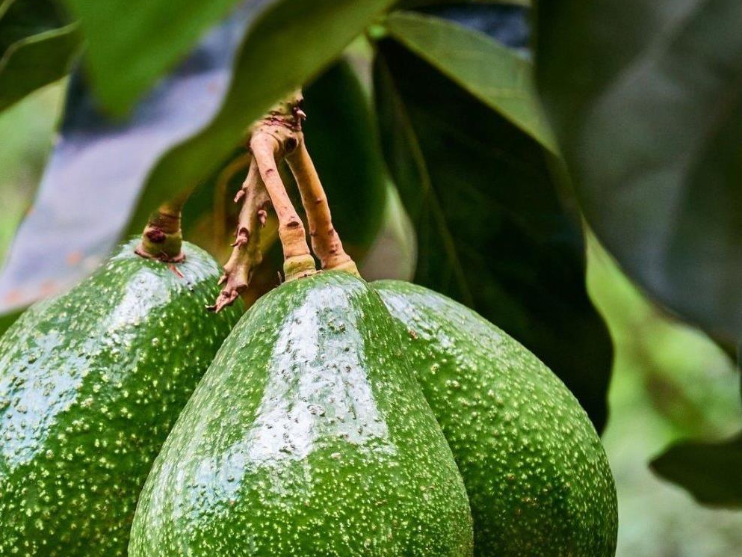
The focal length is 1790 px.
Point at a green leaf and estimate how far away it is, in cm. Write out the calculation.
Location: (492, 221)
Edges: (379, 46), (604, 422)
Size in the image = √((604 - 379)² + (422 - 46)²) = 438 px
Real size ≈ 13.8 cm
Depth = focal length · real size / size in the image = 1790 · 13.8 / 438 = 56.4 cm
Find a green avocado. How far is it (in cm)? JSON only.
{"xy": [300, 523], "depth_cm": 41.8}
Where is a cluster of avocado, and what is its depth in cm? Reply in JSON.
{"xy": [259, 498], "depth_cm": 42.2}
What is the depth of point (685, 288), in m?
0.365
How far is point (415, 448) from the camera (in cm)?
43.4
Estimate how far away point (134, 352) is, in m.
0.472
